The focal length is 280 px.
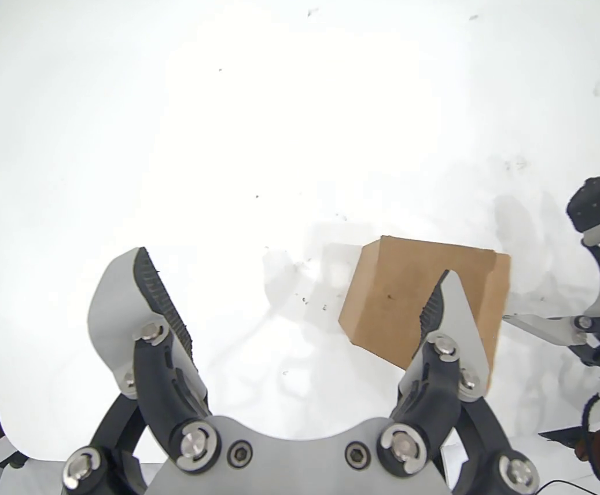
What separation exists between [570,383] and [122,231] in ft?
1.632

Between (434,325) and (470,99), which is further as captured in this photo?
(470,99)

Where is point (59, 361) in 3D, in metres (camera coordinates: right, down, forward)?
(-0.258, 0.121, 0.275)

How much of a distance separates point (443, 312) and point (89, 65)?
406mm

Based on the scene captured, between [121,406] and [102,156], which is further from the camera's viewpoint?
[102,156]

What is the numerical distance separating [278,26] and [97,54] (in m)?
0.199

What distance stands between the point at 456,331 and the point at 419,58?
311mm

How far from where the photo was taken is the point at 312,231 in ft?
0.922

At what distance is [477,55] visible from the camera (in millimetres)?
290

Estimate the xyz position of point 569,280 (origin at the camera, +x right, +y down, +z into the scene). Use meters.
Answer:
(0.282, 0.034, 0.276)

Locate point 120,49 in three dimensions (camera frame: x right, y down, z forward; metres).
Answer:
(-0.194, -0.214, 0.292)

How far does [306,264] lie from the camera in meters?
0.279

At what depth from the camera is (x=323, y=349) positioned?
27.4cm

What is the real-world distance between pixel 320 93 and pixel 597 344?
321 millimetres

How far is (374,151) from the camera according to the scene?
28.5 cm

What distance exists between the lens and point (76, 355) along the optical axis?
0.275 metres

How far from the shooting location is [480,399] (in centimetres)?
7.6

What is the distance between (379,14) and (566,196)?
275mm

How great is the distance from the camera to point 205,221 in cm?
28.2

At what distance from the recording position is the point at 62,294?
10.99 inches
